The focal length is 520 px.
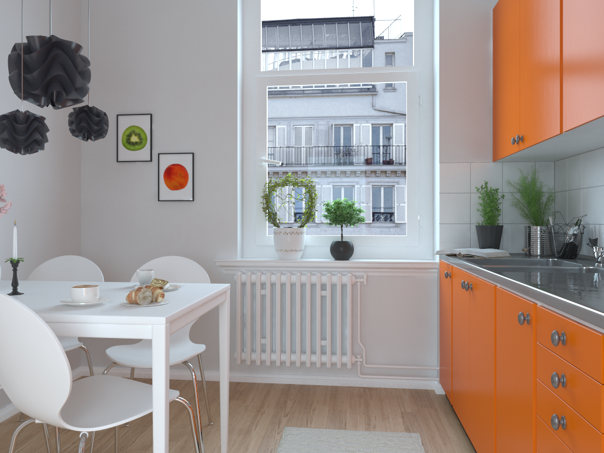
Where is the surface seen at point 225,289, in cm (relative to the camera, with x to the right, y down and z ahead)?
(-27, 30, 230)

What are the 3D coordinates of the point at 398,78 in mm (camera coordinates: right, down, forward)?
(745, -948, 3477)

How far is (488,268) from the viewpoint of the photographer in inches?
83.4

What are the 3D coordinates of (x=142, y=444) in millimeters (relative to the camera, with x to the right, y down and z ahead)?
(-680, 1059, 2473)

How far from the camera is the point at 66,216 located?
3416 mm

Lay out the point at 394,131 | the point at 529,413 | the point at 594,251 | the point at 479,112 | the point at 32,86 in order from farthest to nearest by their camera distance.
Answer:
1. the point at 394,131
2. the point at 479,112
3. the point at 594,251
4. the point at 32,86
5. the point at 529,413

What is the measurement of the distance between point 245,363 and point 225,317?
1206 mm

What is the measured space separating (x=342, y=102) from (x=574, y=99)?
5.69ft

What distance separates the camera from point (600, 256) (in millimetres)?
2266

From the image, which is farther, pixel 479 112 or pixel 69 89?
pixel 479 112

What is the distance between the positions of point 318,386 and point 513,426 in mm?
1757

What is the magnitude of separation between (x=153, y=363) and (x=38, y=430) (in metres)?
1.50

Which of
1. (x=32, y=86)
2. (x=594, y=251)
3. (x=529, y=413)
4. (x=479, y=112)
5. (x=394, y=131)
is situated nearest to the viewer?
(x=529, y=413)

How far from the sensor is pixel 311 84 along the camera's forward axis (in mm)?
3549

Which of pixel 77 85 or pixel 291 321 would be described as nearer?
pixel 77 85

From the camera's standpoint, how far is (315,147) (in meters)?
3.56

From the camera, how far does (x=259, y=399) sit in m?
3.10

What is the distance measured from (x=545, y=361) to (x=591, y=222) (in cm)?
152

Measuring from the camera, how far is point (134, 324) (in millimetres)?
1586

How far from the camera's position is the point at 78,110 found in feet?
7.55

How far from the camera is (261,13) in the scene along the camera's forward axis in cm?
363

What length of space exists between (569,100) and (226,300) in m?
1.63
